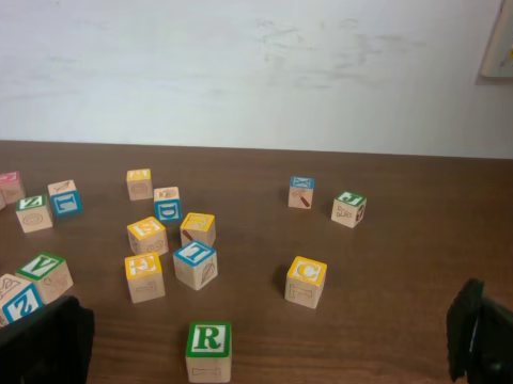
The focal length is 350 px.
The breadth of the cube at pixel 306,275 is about 31 mm.
